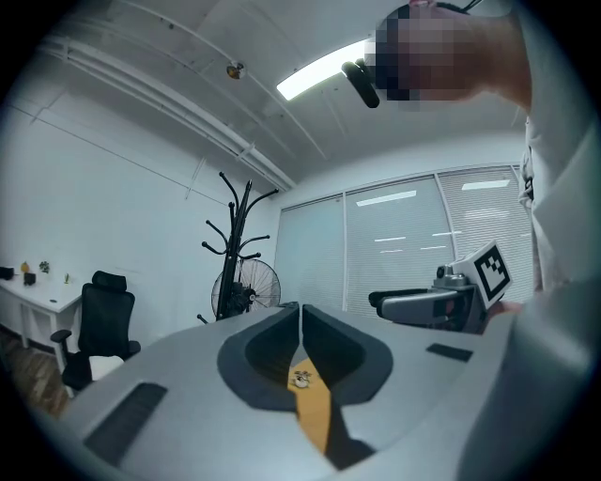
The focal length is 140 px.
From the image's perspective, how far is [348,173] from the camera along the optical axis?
68.63 inches

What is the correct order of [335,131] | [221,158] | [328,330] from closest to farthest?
1. [328,330]
2. [221,158]
3. [335,131]

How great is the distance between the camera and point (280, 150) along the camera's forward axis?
7.615ft

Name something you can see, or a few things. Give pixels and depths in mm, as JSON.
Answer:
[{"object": "coat stand", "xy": [234, 248], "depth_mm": 569}, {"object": "fan", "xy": [252, 287], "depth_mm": 1392}]

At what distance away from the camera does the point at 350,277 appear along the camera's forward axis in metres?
1.370

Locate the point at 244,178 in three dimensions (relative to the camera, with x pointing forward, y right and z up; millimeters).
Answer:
(2082, -887, 970)

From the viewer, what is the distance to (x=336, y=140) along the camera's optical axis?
2045 mm

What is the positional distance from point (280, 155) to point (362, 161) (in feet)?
4.868

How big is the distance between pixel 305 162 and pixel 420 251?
2.160 meters

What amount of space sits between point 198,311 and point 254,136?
8.591 feet

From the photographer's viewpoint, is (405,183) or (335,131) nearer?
(405,183)

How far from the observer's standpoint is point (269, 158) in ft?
7.058

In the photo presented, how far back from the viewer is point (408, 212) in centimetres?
119.6

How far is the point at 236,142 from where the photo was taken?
1.404m

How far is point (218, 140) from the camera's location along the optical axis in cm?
133.5

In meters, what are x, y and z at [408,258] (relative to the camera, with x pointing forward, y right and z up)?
(1.108, 0.991, -0.188)

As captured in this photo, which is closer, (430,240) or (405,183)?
(430,240)

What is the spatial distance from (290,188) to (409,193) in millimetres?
1742
